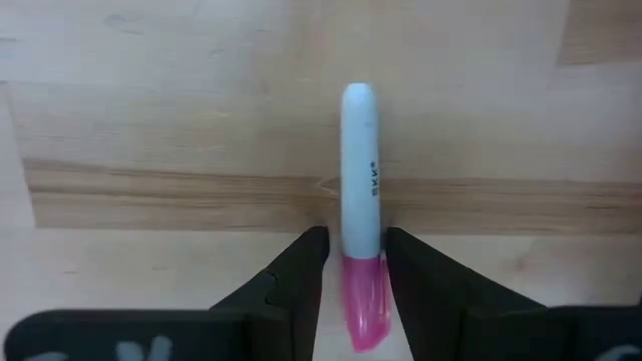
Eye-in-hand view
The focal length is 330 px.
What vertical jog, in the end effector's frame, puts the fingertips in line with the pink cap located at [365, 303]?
That's 2 cm down, gripper frame.
